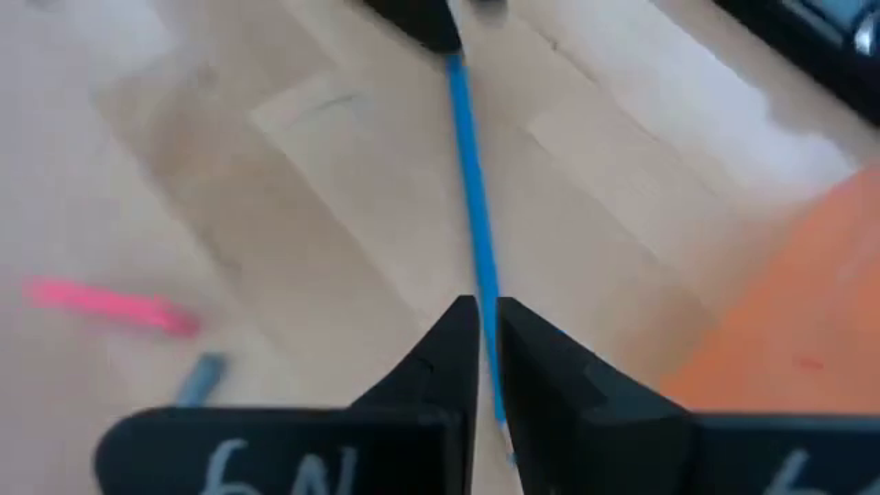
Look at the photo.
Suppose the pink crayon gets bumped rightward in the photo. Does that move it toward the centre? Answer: Yes.
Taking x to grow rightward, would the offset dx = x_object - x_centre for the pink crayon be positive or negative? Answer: Negative.
